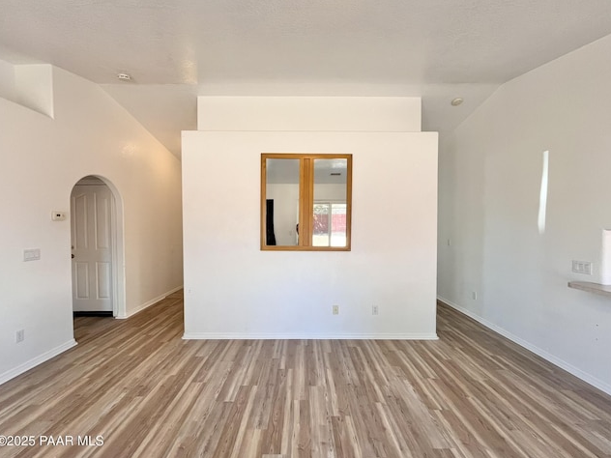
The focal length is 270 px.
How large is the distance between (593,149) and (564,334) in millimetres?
1751

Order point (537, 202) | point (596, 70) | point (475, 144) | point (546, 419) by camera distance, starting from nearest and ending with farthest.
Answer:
point (546, 419)
point (596, 70)
point (537, 202)
point (475, 144)

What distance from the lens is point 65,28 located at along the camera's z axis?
7.25ft

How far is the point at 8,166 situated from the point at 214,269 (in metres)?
2.07

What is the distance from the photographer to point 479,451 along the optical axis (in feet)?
5.41

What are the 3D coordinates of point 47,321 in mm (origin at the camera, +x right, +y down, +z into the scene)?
(-2650, 951, 2750)

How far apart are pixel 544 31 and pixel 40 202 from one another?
15.9 feet

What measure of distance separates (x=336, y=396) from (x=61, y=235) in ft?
10.7

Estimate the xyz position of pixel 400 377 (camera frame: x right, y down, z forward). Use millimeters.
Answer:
(872, 1360, 2459)

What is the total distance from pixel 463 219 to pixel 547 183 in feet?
4.42

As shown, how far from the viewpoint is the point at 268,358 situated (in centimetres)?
278

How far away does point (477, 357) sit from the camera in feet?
9.24

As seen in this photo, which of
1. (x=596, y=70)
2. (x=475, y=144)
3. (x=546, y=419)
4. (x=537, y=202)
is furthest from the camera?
(x=475, y=144)

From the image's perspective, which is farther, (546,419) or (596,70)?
(596,70)

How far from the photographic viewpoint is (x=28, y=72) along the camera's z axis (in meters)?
2.79

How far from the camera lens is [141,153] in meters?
4.24

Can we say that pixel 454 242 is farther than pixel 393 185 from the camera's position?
Yes

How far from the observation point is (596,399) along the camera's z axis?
2.15 m

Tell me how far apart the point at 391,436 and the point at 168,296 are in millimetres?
4544

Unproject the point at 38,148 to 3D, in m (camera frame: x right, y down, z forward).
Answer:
(-2.64, -0.80, 2.65)

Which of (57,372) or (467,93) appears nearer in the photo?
(57,372)

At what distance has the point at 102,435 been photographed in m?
1.76

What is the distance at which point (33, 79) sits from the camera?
9.16ft
